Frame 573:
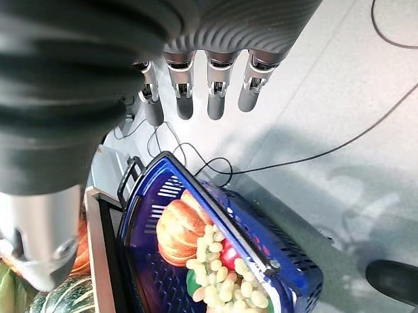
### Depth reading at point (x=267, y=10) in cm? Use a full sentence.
Point (x=267, y=10) appears at a camera distance of 6.9 cm.

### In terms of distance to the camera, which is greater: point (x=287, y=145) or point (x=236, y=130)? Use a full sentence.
Seen from the camera, of point (x=287, y=145) and point (x=236, y=130) the further one is point (x=236, y=130).

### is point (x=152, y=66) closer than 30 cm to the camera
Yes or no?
yes

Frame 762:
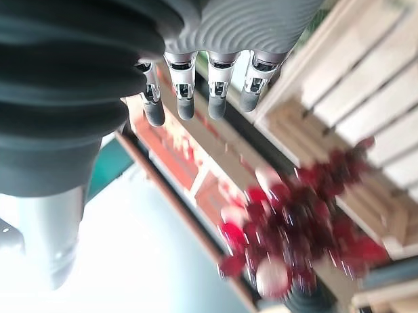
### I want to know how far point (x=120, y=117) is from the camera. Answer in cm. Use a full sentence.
Seen from the camera, point (x=120, y=117) lies at a depth of 6.9 cm.

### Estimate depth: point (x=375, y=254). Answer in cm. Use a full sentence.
Measured from the camera, point (x=375, y=254) is 21.5 cm away.

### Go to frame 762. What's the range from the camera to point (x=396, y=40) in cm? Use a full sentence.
From where the picture was taken, point (x=396, y=40) is about 47.4 cm away.

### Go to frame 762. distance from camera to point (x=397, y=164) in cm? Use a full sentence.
Looking through the camera, point (x=397, y=164) is about 55.6 cm away.

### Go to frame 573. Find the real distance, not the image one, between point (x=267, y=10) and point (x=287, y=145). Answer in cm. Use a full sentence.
A straight line from point (x=267, y=10) to point (x=287, y=145) would be 74.5 cm long.

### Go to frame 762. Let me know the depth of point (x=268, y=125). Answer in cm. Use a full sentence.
Measured from the camera, point (x=268, y=125) is 60.3 cm away.

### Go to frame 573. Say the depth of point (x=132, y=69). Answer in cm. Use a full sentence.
In camera coordinates, point (x=132, y=69) has a depth of 6.5 cm.

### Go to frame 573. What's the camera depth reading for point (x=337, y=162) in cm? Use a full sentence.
Along the camera's viewing axis, point (x=337, y=162) is 65.9 cm out.

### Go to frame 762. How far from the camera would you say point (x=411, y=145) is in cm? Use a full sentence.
Relative to the camera, point (x=411, y=145) sits at a depth of 52.3 cm.

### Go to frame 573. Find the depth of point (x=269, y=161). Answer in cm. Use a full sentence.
Point (x=269, y=161) has a depth from the camera of 80.1 cm.

